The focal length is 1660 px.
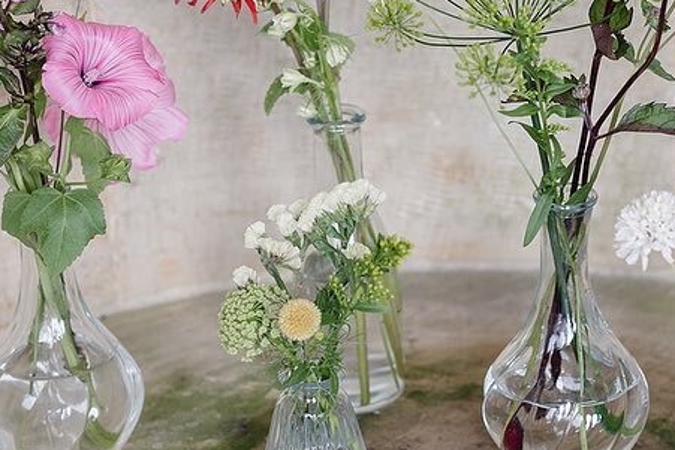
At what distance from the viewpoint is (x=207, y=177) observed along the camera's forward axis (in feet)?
5.62

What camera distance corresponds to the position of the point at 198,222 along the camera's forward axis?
173 centimetres

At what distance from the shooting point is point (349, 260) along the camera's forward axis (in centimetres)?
124

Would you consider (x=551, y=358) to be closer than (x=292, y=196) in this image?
Yes

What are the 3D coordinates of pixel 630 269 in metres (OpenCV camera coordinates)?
(0.31, 0.05, 1.73)

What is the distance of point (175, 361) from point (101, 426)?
0.69 feet

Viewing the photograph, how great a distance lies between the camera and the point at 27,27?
1273 mm

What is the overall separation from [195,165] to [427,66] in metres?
0.26

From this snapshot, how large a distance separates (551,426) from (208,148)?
542mm

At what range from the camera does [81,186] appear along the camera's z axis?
4.31 feet

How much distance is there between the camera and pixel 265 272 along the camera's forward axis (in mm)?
1666

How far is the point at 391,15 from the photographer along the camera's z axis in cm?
126

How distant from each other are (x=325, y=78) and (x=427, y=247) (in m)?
0.40

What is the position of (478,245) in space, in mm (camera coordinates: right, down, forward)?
(148, 22, 1750)

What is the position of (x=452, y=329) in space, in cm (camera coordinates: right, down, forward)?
(11, 10, 165)

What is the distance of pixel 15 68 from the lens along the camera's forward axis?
4.23 ft

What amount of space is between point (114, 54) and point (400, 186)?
0.51m

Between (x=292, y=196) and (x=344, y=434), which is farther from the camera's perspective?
(x=292, y=196)

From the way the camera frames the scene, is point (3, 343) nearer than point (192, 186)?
Yes

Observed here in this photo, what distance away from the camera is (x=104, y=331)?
1412 millimetres

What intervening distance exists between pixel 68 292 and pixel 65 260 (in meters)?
0.10
